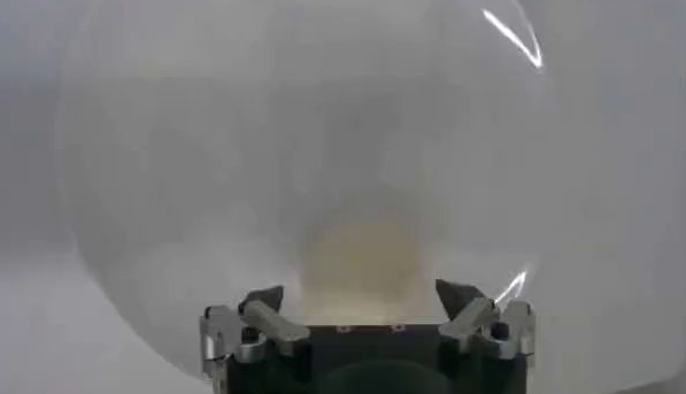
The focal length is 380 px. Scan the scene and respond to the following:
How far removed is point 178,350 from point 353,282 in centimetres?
11.8

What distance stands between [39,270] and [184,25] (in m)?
0.164

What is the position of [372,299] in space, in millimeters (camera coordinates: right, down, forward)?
(20, 70, 258)

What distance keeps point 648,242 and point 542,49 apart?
18.1cm

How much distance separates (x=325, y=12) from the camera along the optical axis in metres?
0.237

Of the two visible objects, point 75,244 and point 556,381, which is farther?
point 556,381

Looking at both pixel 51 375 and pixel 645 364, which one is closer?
pixel 51 375

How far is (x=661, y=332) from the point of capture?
0.312 meters

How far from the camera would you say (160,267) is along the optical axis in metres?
0.227

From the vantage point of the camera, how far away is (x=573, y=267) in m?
0.292

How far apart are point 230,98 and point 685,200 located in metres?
0.362

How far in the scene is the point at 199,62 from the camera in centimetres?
22.5

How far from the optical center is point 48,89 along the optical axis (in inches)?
8.40

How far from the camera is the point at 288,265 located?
0.815 ft

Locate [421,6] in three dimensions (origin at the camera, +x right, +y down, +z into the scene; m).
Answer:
(0.051, -0.123, 0.246)

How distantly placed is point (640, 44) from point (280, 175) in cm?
29.3

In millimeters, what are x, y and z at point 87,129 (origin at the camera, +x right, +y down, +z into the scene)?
(-143, -38, 213)

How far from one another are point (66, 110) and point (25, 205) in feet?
0.190

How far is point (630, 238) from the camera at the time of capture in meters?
0.302

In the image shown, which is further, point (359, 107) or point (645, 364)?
point (645, 364)

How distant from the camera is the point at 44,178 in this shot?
215mm
